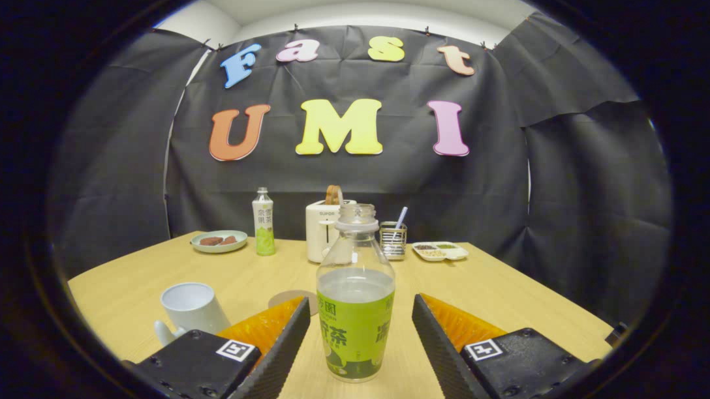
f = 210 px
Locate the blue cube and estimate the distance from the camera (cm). I can't see the blue cube here.
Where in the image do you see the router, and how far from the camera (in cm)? I can't answer that: there isn't a router in the photo.
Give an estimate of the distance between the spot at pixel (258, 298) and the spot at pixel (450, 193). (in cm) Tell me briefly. 74.3 cm
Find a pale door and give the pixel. I don't see any pale door in this image.
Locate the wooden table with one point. (482, 288)
